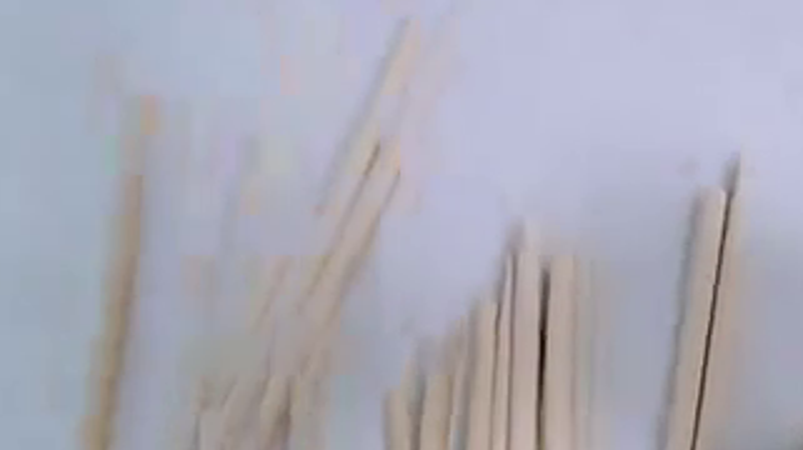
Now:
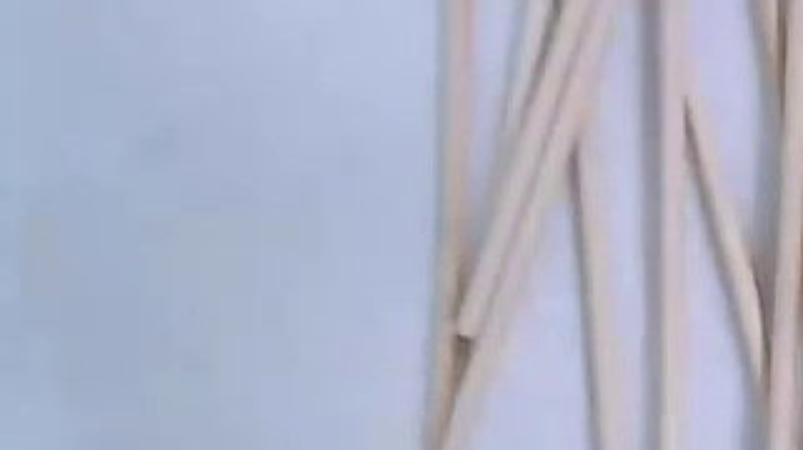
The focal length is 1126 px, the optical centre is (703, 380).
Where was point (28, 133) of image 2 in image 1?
out of view
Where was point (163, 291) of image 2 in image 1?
out of view
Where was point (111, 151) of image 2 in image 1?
out of view
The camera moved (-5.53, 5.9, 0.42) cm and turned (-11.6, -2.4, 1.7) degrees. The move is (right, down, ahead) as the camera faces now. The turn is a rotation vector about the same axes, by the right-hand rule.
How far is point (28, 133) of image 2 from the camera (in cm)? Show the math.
In image 1: out of view, so can't triangulate
Depth: about 28.7 cm
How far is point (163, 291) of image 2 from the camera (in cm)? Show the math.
In image 1: out of view, so can't triangulate
Depth: about 28.8 cm
